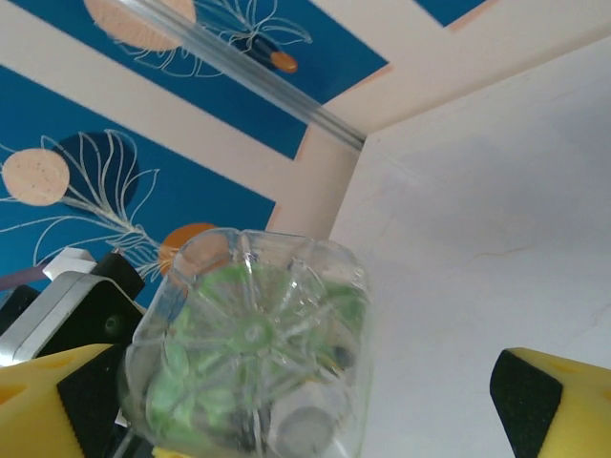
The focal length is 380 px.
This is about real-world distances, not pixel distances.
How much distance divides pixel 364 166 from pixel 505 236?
17.20 inches

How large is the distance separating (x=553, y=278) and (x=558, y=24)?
32.6cm

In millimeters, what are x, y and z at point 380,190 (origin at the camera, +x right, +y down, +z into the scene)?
(153, -77, 746)

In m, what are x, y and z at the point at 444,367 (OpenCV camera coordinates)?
(0.171, 0.168, 0.452)

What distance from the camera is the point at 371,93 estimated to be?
0.751m

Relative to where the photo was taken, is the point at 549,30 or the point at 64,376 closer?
the point at 64,376

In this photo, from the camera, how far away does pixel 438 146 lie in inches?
25.35

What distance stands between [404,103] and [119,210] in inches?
23.35

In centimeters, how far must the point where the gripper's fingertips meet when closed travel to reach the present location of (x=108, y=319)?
10.0

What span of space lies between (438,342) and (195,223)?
0.523 meters

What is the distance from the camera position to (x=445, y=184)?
58.9 centimetres

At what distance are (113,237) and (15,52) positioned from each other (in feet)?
1.181

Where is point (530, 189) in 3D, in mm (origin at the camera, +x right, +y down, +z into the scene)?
(276, -48, 454)

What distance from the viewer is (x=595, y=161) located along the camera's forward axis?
39.9 cm

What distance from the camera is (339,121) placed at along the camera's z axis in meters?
0.900

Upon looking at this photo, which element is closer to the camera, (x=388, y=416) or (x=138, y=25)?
(x=388, y=416)

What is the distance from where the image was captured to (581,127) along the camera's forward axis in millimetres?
429

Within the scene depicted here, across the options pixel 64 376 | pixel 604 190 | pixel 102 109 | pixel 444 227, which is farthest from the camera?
pixel 102 109

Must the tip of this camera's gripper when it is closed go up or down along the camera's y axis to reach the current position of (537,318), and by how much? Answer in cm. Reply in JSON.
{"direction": "down", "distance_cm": 5.8}

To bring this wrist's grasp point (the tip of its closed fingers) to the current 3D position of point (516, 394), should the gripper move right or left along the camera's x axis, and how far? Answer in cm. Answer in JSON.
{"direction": "right", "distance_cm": 4.7}

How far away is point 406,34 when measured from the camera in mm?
578

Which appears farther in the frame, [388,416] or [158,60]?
[158,60]

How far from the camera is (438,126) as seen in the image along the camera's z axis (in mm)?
669

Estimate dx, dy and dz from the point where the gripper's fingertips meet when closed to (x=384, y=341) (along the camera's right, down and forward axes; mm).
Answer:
(119, 134, 467)

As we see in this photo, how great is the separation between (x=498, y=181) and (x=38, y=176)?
0.753 meters

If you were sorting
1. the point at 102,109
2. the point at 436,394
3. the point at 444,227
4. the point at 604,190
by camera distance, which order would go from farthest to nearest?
the point at 102,109 > the point at 444,227 > the point at 436,394 > the point at 604,190

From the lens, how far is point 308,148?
0.900m
